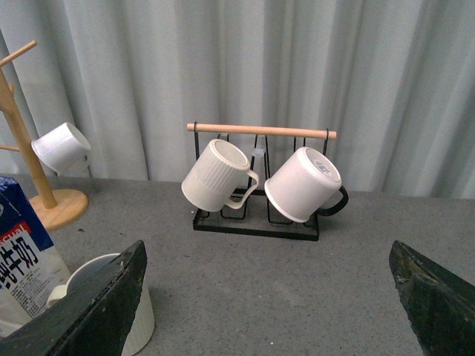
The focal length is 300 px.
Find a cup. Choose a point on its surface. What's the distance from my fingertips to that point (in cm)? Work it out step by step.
Where the fingertips would meet: at (261, 247), depth ≈ 10.0 cm
Cup: at (221, 167), depth ≈ 44.7 cm
Ahead = object depth - fingertip depth = 44.7 - 10.0 = 34.7 cm
Right of the fingertips ≈ -3.3 cm
Down from the fingertips ≈ -4.4 cm
Straight-line distance = sqrt(ahead^2 + right^2 + down^2) = sqrt(34.7^2 + (-3.3)^2 + (-4.4)^2) = 35.1 cm
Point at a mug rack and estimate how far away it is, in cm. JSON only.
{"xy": [257, 218], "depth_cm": 56.6}
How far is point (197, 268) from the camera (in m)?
0.46
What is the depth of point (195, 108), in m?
0.60
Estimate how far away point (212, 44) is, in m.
0.55
